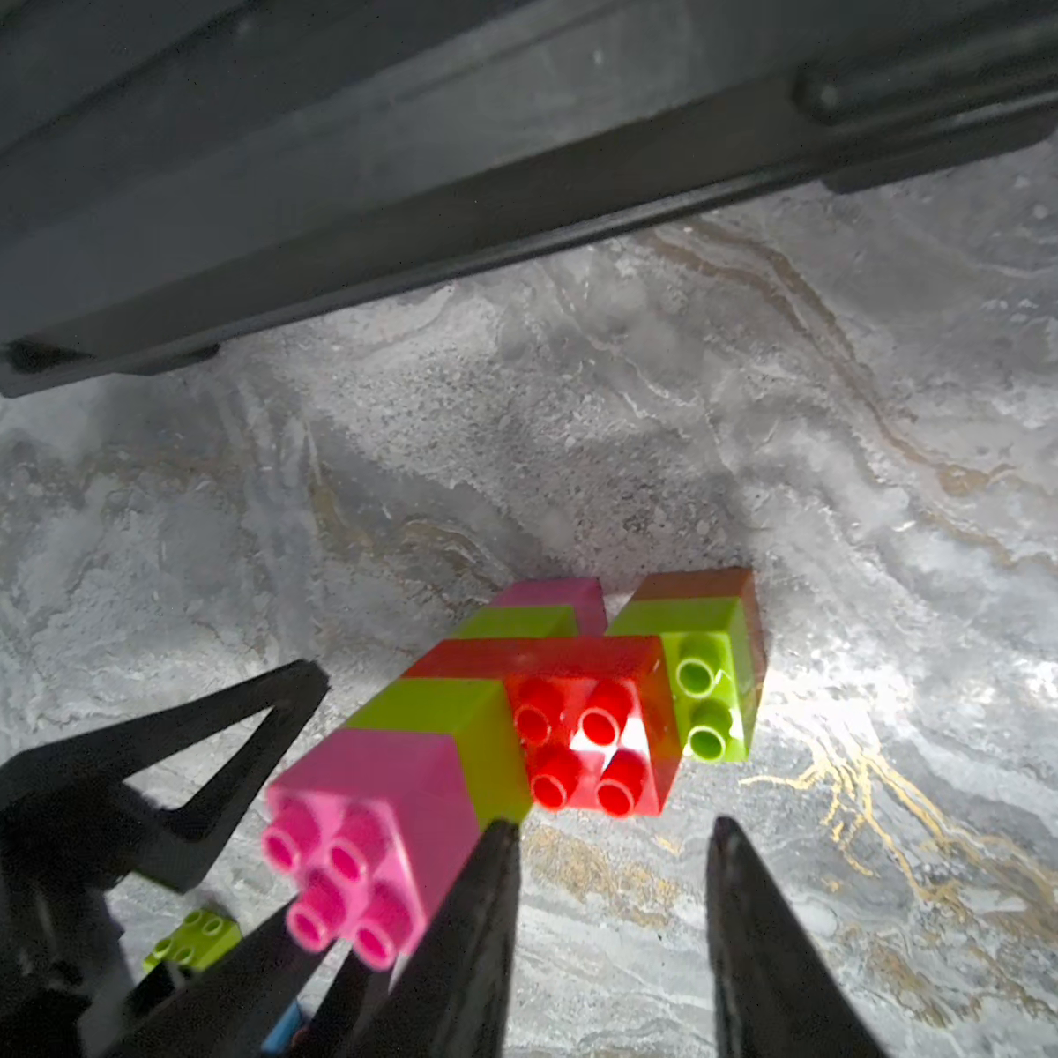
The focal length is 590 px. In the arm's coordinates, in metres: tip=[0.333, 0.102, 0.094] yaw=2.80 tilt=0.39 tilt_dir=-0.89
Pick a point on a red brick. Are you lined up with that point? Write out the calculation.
Red brick: at (589, 732)
Spot straight below the gripper: (676, 723)
Error right in the picture ≈ -0.016 m
Error up in the picture ≈ 0.002 m
Picture right, in the arm's axes = (cos(yaw), sin(yaw)) = (cos(2.80), sin(2.80)) = (-0.942, 0.335)
Picture up, in the arm's axes = (-sin(yaw), cos(yaw)) = (-0.335, -0.942)
Move = error right × picture right + error up × picture up = -0.016 × (-0.942, 0.335) + 0.002 × (-0.335, -0.942) = (0.014, -0.007) m
New position = tip + move = (0.333, 0.102) + (0.014, -0.007) = (0.347, 0.095) m
Length of the move = √(0.014² + (-0.007)²) = 0.016 m
Lined up (within 0.02 m)? 0.016 < 0.02, so yes
